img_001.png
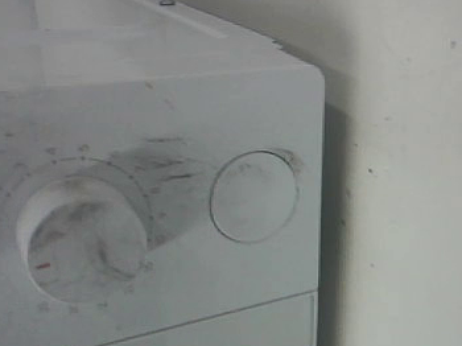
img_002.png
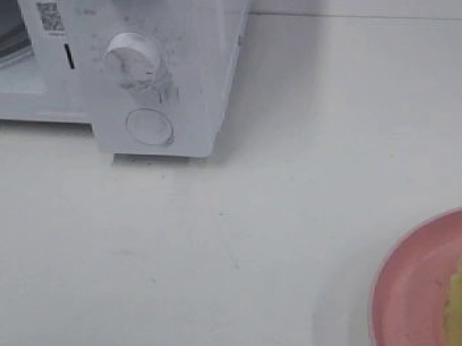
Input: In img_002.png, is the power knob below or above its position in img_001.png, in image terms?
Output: above
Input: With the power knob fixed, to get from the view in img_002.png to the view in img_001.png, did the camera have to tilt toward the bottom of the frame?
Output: no
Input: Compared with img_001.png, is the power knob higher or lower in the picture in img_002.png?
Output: higher
